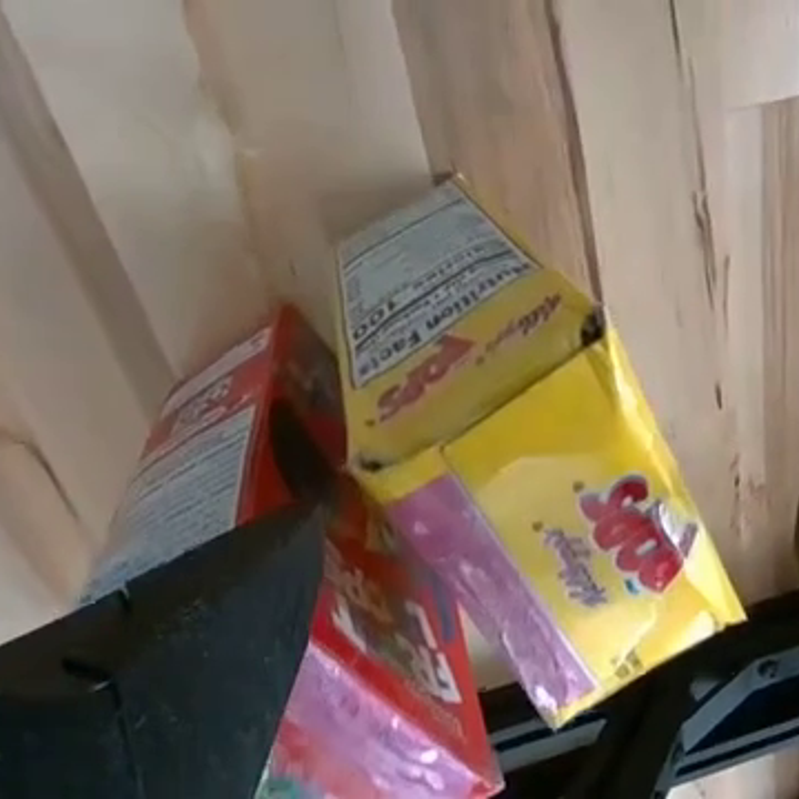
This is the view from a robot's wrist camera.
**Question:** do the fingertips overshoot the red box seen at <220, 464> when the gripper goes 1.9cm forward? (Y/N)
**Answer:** N.

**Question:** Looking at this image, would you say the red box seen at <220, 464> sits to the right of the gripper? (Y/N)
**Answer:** N.

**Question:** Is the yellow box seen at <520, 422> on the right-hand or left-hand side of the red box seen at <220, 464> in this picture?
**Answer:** Right.

